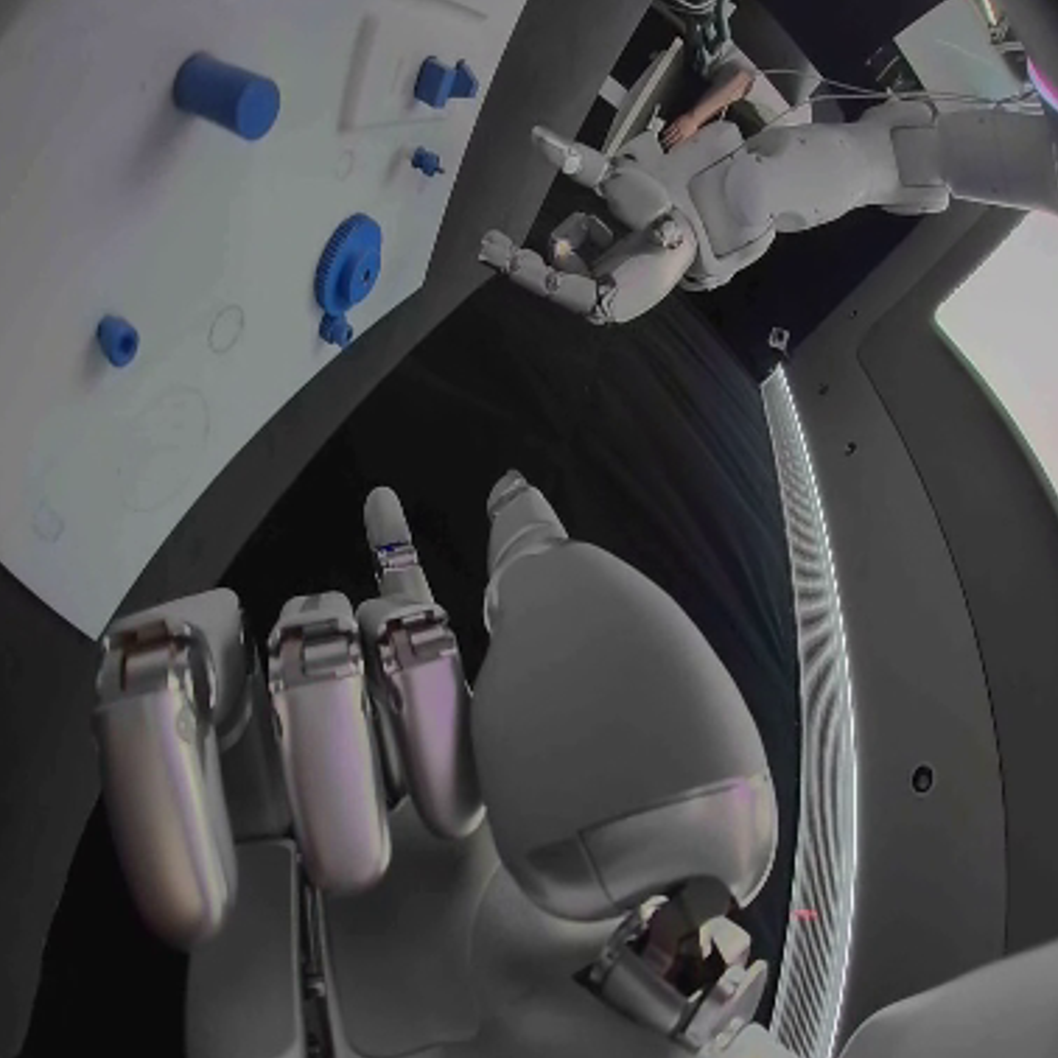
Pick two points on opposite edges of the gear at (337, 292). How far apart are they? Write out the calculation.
Physical size ≈ 7.5 cm
Edge pixels: (320, 336), (368, 220)
Size in the image = √((368 - 320)² + (336 - 220)²) = 126 px
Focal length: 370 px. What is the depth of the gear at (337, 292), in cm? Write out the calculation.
Distance from the camera = focal length × physical size / size in the image = 370 × 7.5 / 126 = 22.0 cm
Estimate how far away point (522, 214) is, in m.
0.556
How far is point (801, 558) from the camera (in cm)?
164.5
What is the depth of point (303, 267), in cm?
18.2
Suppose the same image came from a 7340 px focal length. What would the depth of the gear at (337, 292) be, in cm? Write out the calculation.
Distance from the camera = focal length × physical size / size in the image = 7340 × 7.5 / 126 = 436.9 cm
